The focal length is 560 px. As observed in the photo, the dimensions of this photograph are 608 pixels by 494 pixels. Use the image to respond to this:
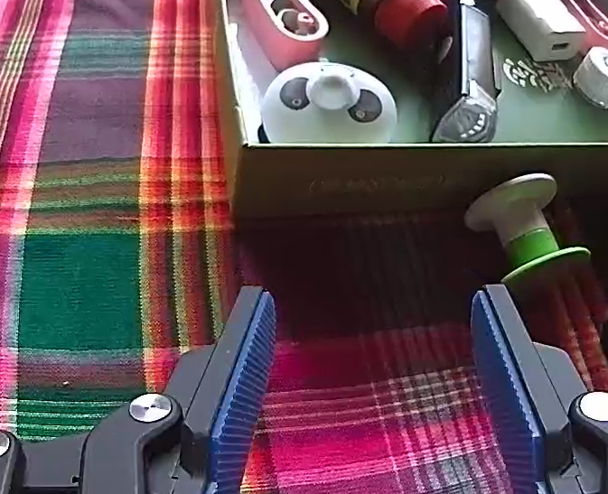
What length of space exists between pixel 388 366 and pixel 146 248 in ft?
0.259

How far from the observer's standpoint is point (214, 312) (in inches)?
6.25

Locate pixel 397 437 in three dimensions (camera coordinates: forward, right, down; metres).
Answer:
(0.149, 0.025, 0.054)

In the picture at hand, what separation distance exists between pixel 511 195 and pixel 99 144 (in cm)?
13.6

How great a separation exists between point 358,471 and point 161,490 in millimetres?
81

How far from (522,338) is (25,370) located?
125 mm

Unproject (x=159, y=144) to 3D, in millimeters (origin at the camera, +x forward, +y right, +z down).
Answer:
(183, -50, -33)

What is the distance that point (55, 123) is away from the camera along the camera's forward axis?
0.587ft

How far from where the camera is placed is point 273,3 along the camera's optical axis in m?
0.213

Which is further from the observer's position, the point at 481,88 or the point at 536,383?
the point at 481,88

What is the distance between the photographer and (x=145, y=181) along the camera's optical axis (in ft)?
0.568

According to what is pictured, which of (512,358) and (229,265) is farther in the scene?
(229,265)

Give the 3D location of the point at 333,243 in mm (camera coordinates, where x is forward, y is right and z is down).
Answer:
(177, 9, -1)

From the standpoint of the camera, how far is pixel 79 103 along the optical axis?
0.185 m

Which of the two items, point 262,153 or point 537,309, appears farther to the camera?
point 537,309

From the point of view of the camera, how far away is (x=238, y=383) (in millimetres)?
95

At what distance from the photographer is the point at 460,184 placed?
0.174m

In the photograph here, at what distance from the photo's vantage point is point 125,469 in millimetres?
72

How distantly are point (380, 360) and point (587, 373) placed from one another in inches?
2.88

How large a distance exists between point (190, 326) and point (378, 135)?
84mm

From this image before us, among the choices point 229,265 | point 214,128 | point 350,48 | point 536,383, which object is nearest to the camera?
point 536,383

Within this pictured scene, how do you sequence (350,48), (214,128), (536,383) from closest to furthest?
1. (536,383)
2. (214,128)
3. (350,48)

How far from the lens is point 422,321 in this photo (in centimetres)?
16.9
